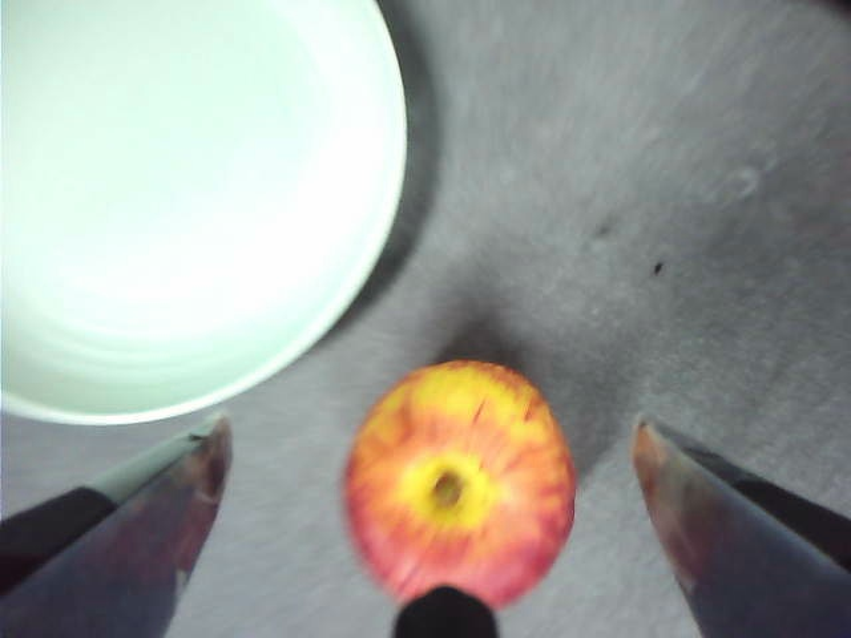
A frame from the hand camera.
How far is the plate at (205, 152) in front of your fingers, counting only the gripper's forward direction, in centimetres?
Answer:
Roughly 11.8 centimetres ahead of the tips.
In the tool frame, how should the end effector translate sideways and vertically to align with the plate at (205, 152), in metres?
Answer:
It's 0.086 metres to the left and 0.049 metres up.
